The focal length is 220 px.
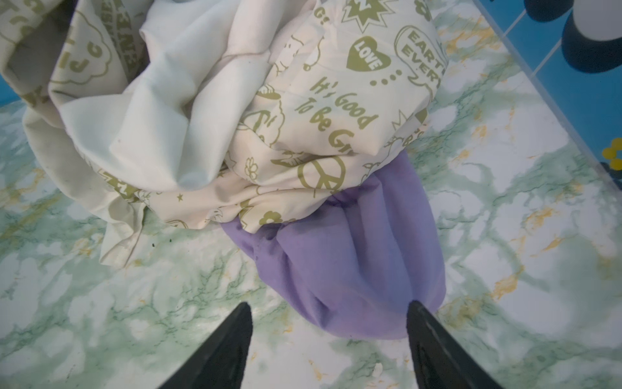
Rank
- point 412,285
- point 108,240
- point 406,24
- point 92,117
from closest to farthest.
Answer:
point 92,117 → point 406,24 → point 412,285 → point 108,240

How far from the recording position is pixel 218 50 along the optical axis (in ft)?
0.49

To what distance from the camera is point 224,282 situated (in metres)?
0.23

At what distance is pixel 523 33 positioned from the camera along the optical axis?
0.964 ft

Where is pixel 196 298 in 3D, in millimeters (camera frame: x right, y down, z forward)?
(-135, 106, 225)

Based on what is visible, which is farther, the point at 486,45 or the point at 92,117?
the point at 486,45

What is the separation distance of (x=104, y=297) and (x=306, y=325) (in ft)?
0.77

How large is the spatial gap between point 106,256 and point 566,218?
0.47 meters

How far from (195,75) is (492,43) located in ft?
1.07

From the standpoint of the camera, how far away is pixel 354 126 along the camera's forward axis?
120mm

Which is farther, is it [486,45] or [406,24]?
[486,45]

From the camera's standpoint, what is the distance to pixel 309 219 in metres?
0.18

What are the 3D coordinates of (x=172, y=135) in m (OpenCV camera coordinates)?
(-0.084, -0.027, 0.118)

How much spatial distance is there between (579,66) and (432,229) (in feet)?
0.85

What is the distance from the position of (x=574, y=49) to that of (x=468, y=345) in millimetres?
319

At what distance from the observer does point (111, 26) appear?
13.3 centimetres

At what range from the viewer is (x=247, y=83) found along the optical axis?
5.61 inches

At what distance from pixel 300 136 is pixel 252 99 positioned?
0.04m

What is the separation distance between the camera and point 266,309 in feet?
0.69

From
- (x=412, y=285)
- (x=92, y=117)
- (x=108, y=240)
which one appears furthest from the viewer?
(x=108, y=240)

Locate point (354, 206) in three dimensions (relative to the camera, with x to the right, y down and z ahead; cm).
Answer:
(2.5, 1.4, 19.1)

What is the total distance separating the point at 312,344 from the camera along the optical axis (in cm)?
19.5

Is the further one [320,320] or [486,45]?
[486,45]
